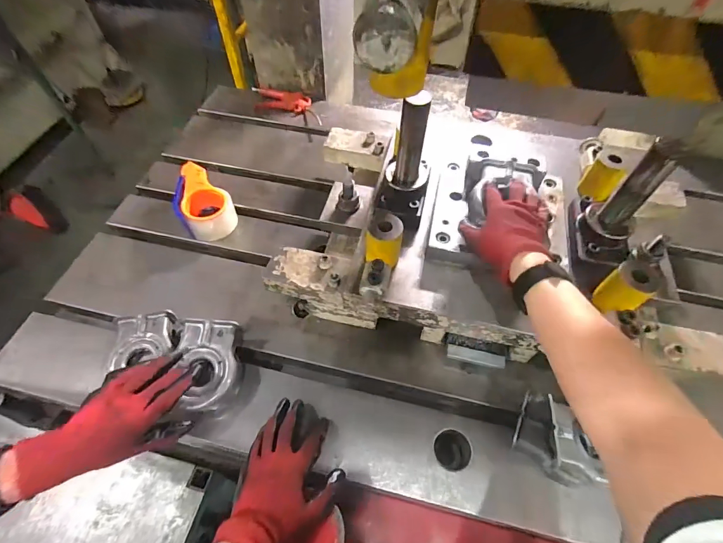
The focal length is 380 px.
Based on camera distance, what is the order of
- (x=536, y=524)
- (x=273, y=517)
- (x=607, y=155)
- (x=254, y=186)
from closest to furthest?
1. (x=273, y=517)
2. (x=536, y=524)
3. (x=607, y=155)
4. (x=254, y=186)

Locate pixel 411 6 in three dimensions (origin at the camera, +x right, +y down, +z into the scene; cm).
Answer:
(3.0, -16.1, 22.7)

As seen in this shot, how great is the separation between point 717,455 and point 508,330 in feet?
0.890

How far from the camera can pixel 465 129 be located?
0.907 m

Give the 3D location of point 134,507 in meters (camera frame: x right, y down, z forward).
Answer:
(-0.475, 0.495, 0.787)

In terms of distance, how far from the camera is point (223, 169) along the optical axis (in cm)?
77.4

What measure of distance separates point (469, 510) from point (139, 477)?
2.393ft

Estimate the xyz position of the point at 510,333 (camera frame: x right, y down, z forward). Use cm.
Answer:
(20.7, 8.6, 52.1)

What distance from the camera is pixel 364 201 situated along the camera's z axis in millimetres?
667

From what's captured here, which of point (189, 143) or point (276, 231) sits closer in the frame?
point (276, 231)

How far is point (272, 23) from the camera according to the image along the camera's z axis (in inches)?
34.30

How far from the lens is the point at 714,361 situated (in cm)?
49.8

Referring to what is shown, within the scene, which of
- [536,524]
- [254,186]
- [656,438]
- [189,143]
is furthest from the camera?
[189,143]

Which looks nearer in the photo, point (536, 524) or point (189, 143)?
point (536, 524)

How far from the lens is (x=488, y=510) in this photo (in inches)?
19.26

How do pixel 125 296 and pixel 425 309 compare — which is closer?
pixel 425 309

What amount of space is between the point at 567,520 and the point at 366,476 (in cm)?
26.3

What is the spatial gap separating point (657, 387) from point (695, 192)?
716 mm

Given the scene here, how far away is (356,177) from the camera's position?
758mm

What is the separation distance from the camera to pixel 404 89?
0.332 m

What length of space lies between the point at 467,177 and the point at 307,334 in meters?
0.368

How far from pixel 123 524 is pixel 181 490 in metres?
0.118

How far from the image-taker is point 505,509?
49.2 centimetres
